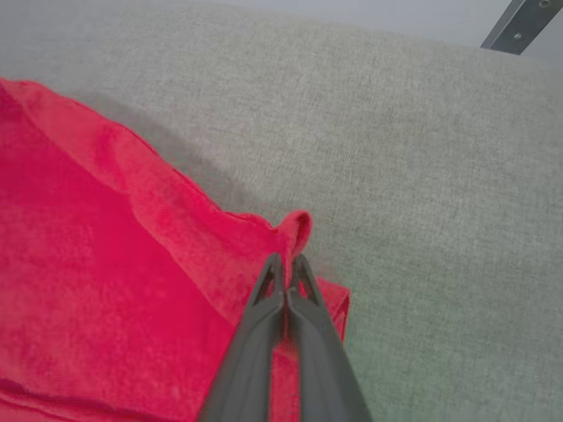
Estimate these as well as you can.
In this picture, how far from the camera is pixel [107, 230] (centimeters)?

Approx. 15.9cm.

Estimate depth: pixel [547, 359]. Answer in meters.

Approx. 0.139m.

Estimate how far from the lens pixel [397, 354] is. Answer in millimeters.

Approx. 143mm.

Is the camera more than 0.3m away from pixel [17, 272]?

No.

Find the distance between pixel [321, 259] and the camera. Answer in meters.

Approx. 0.156m.

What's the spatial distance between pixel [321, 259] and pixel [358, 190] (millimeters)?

Approx. 46mm.

